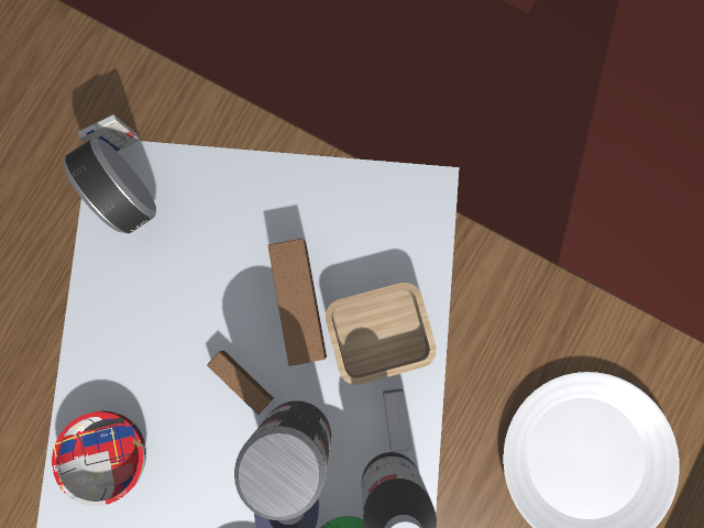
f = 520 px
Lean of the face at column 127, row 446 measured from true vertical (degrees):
90
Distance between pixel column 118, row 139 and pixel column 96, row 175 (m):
0.082
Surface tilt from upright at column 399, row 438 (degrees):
90
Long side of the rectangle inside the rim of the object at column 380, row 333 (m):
0.079
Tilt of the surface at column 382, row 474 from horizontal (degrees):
90
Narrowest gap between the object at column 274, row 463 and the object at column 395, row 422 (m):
0.053
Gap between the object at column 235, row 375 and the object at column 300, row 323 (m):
0.036
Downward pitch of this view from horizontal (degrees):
85
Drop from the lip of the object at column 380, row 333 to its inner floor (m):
0.026
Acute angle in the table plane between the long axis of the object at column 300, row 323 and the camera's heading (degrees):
10
